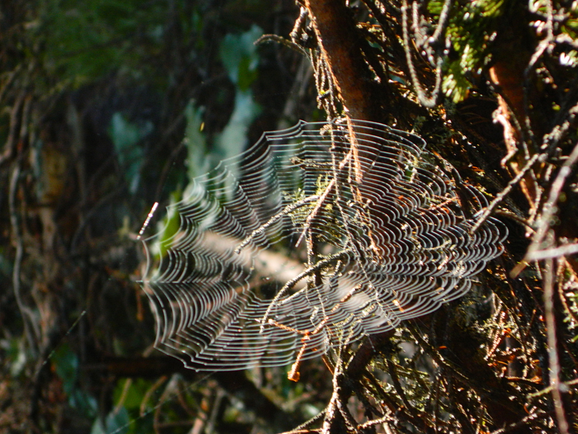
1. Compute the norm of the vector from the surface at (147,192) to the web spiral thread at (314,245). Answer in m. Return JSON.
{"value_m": 0.587}
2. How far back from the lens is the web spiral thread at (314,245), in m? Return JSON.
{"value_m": 0.467}
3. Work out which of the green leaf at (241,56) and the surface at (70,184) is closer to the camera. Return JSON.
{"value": "green leaf at (241,56)"}
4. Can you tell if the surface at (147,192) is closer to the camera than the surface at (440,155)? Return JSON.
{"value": false}
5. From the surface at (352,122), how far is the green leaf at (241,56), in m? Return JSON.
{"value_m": 0.425}
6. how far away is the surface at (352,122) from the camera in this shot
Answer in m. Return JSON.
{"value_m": 0.425}
